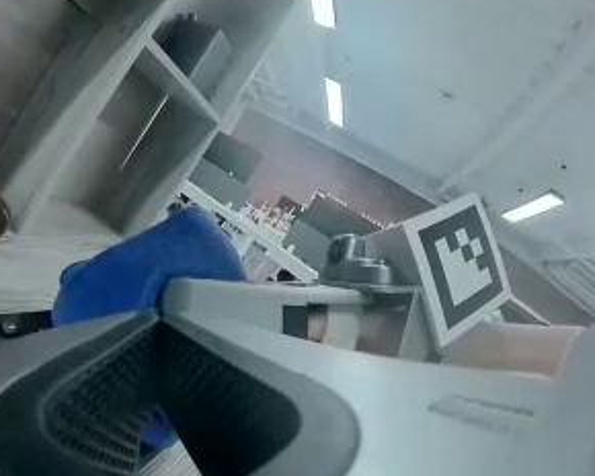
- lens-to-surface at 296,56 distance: 3.74m
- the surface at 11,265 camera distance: 0.21m
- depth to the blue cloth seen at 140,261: 0.16m
